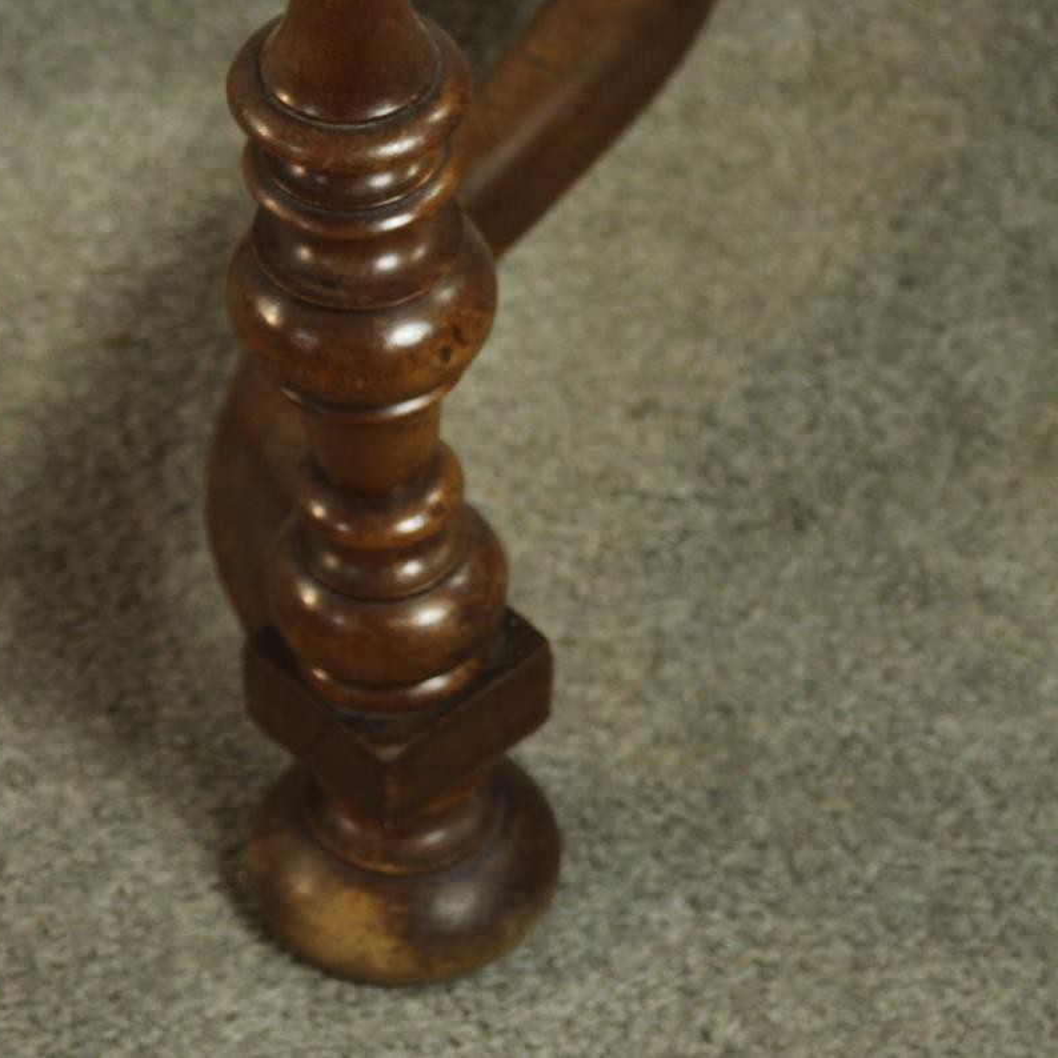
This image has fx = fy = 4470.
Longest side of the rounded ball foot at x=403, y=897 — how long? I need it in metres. 0.074 m
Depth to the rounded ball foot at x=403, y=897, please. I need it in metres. 1.102 m
